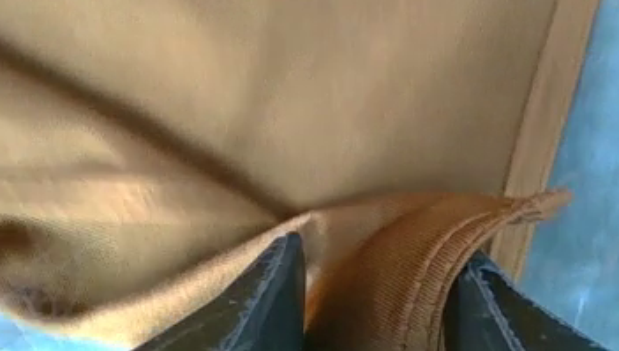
the spot at (x=216, y=9) further than 0.1 metres from cam
Write 1 for yes and 0 for no. 1
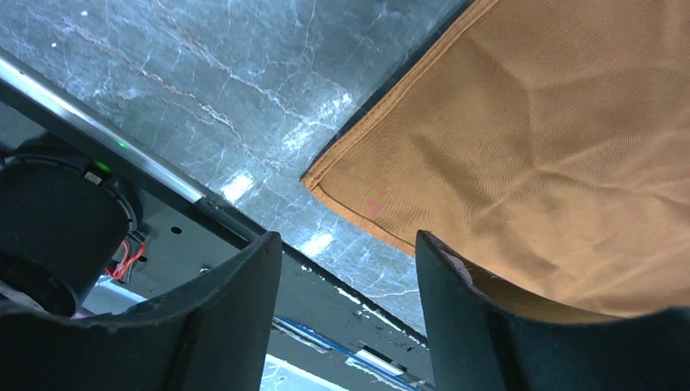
the spot at (x=634, y=142) further than 0.3 metres from cam
Write 1 for yes and 0 for no. 0
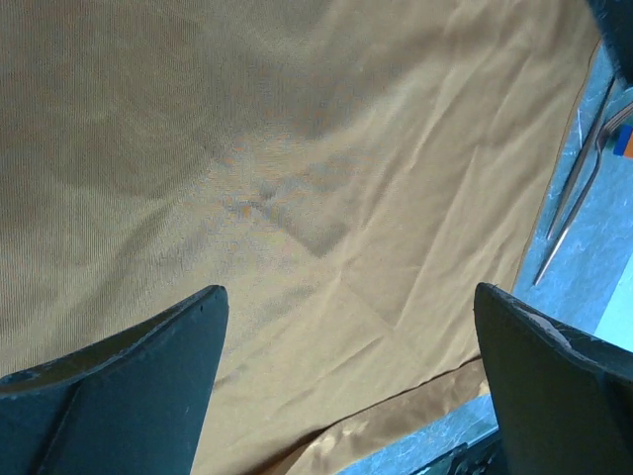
the spot at (x=157, y=208) further than 0.3 metres from cam
Write 1 for yes and 0 for no. 0
